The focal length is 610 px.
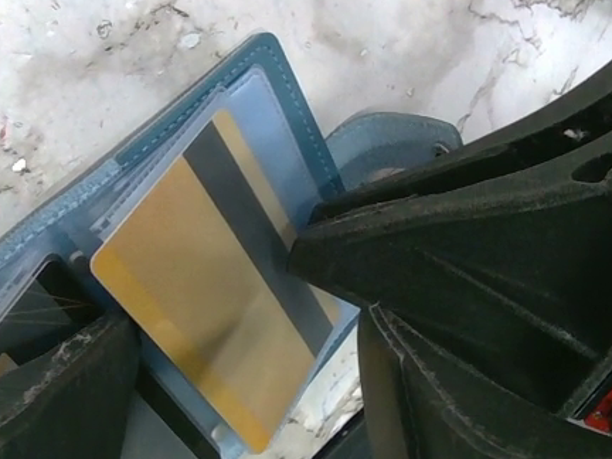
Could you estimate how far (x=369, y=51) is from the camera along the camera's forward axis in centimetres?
20.0

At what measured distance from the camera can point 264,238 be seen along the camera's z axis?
0.169 meters

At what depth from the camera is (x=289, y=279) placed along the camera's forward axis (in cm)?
18.0

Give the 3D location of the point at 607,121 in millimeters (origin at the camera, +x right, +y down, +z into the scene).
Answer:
(72, -26, 150)

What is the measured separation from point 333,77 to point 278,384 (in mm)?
95

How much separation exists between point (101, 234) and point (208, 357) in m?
0.045

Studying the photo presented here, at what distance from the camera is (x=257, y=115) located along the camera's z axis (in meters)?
0.164

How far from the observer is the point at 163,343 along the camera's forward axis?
147mm

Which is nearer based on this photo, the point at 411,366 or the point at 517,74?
the point at 411,366

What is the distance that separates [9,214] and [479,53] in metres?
0.187

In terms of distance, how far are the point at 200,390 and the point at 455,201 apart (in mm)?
80

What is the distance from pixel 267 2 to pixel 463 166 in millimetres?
69

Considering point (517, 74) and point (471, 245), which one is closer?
point (471, 245)

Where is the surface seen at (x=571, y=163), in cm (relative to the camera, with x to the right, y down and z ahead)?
(5.7, -1.4, 13.4)

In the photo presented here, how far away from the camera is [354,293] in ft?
0.551

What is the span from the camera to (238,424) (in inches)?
6.77

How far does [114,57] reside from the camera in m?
0.140

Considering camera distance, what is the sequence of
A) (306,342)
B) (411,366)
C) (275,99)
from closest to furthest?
(411,366)
(275,99)
(306,342)

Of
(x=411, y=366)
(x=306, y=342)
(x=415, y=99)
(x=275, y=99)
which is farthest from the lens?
(x=415, y=99)

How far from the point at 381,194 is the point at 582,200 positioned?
0.053 meters

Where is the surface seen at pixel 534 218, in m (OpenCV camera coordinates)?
(0.052, -0.002, 0.141)

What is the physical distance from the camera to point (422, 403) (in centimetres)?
8.9

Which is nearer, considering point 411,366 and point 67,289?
point 411,366
